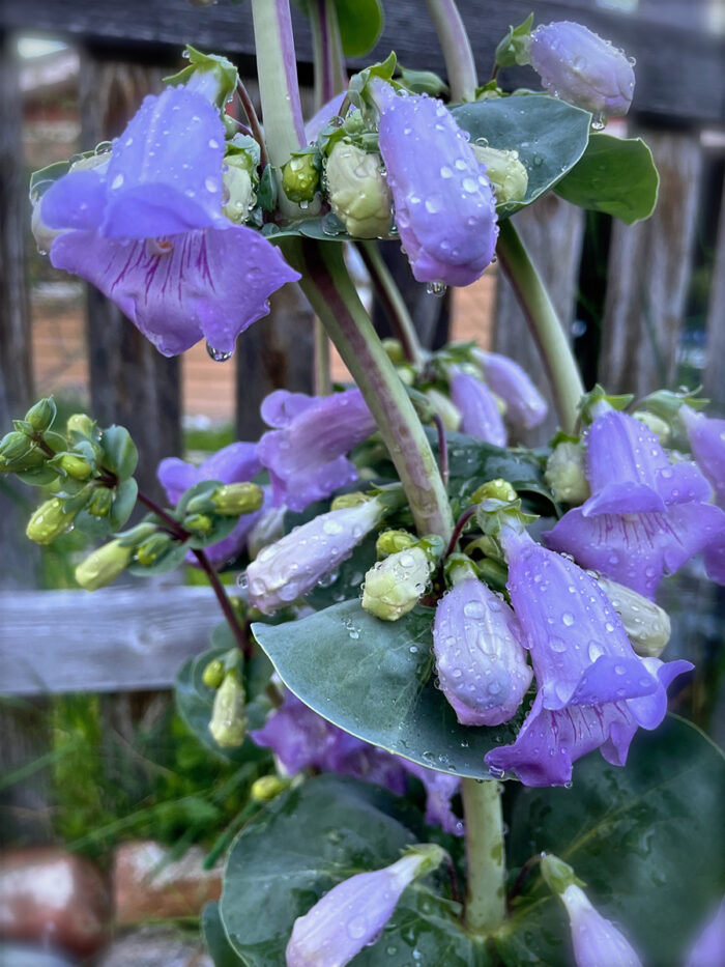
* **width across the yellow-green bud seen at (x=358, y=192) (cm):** 1.1
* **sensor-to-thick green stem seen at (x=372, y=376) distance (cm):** 26.7
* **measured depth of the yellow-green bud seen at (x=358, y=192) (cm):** 23.4
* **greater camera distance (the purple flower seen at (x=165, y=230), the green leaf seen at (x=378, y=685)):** green leaf
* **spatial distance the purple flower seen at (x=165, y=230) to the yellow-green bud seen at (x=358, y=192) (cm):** 3.7
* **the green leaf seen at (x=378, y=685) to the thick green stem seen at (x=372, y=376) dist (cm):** 6.2
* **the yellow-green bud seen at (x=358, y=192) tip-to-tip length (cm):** 1.8
